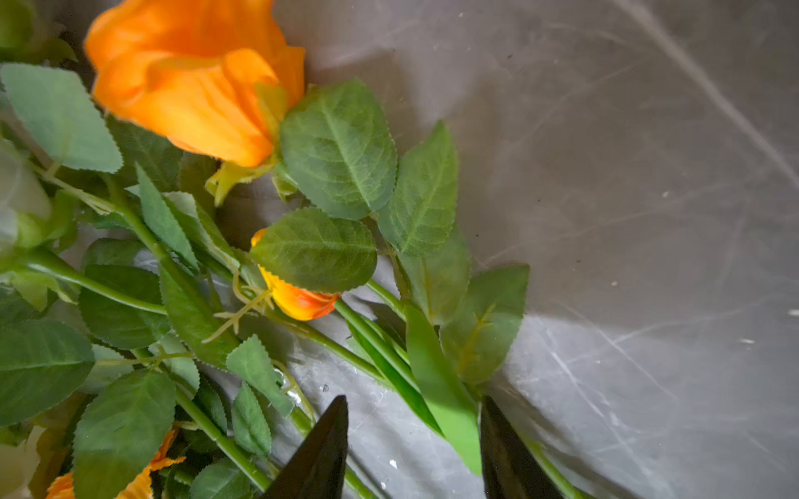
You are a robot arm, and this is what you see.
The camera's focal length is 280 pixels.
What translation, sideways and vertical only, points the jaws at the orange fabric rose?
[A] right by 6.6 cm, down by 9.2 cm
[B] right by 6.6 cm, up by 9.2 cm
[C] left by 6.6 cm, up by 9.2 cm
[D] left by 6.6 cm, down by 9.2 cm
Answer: [C]
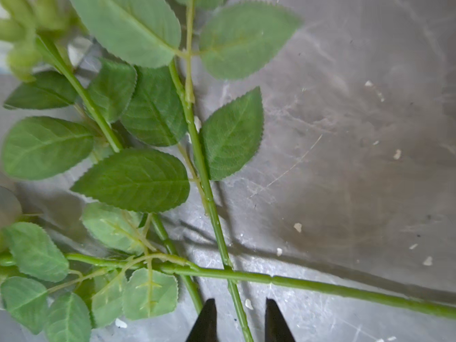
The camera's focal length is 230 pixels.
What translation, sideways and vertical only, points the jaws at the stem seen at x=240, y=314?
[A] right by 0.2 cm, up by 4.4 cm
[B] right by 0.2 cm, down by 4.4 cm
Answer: [B]
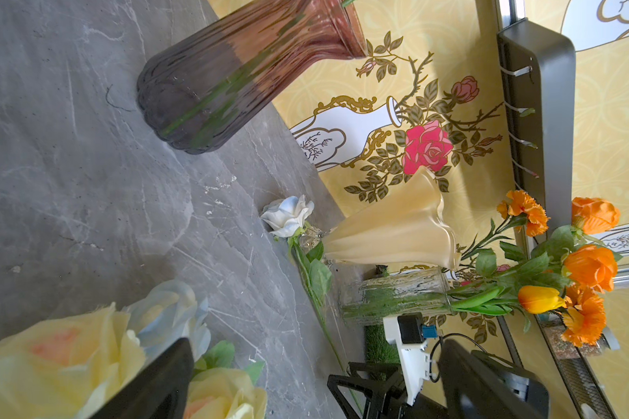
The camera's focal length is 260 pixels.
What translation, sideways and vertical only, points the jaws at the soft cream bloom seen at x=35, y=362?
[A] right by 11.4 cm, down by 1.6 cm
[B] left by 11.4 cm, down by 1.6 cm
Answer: [B]
